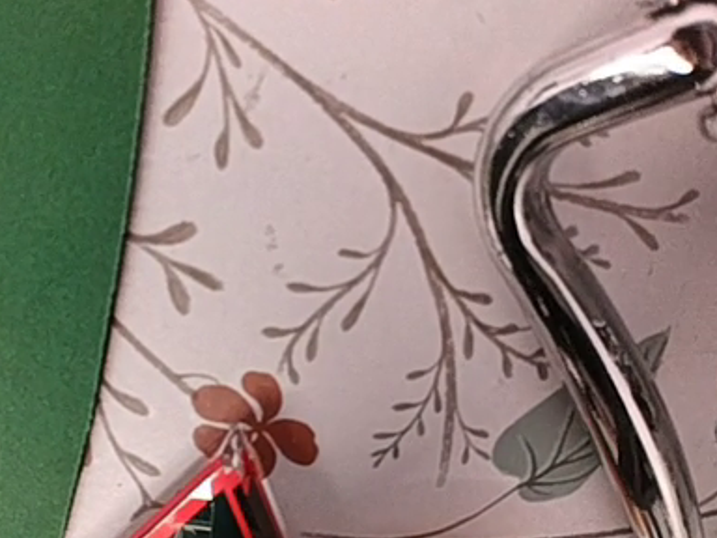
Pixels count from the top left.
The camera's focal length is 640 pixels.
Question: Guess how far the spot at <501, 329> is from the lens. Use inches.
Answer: 3.4 in

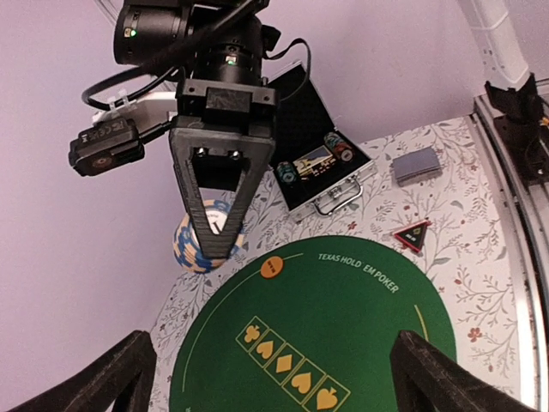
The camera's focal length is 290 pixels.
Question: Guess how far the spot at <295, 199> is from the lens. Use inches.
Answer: 24.4 in

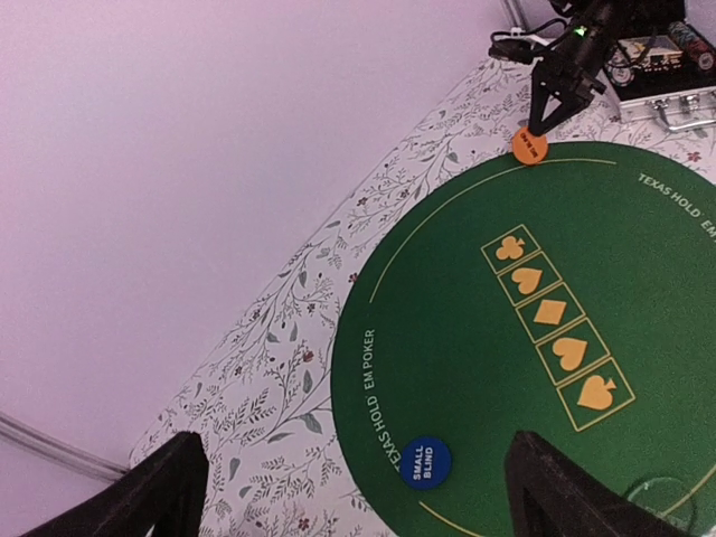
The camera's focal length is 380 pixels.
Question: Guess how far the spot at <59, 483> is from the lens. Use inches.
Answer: 16.2 in

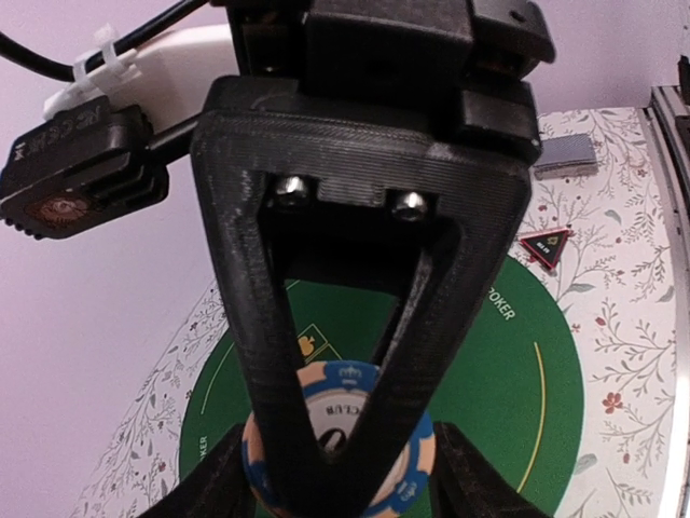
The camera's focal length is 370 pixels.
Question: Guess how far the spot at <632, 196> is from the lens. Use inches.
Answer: 13.3 in

